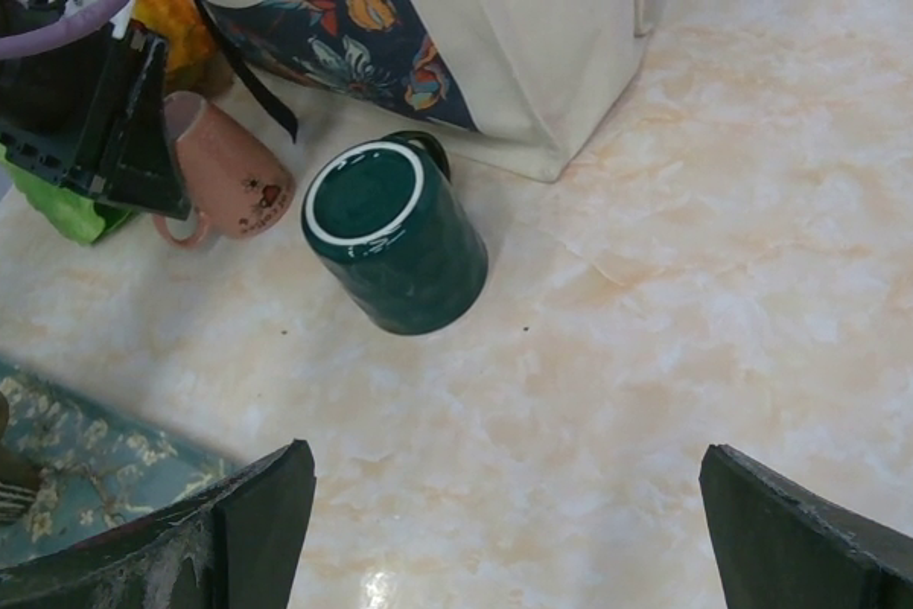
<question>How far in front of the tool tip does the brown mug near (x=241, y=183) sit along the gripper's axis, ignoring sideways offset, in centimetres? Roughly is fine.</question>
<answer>Approx. 31 centimetres.</answer>
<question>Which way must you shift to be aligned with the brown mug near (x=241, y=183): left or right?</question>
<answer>My answer: left.</answer>
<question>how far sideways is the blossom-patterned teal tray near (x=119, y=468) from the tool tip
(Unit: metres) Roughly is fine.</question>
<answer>Around 0.26 metres left.</answer>
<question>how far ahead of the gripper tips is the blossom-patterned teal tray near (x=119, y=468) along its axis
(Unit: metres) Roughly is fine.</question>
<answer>Approx. 0.14 metres.</answer>
